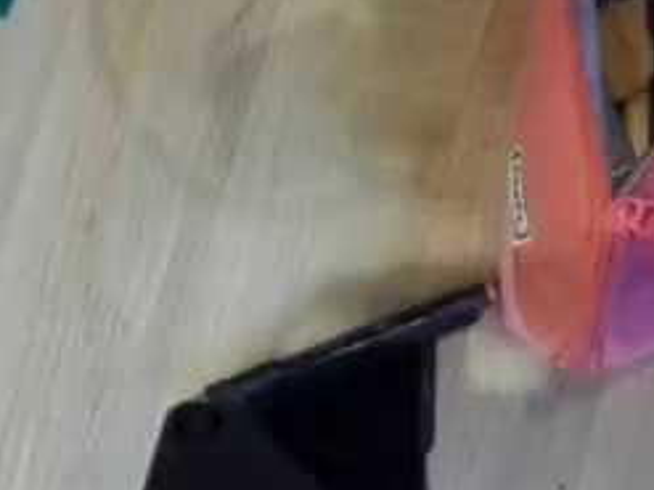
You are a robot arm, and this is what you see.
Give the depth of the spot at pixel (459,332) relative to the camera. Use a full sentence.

The range from the camera to the spot at pixel (459,332) is 406 mm.

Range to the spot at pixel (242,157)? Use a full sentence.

In camera coordinates, the spot at pixel (242,157) has a depth of 436 mm.

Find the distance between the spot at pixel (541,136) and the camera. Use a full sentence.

The scene depth at the spot at pixel (541,136) is 332 mm.

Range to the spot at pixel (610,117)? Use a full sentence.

The camera is separated from the spot at pixel (610,117) by 365 mm.

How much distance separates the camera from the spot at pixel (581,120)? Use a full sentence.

The distance between the lens and the spot at pixel (581,120) is 315 mm.

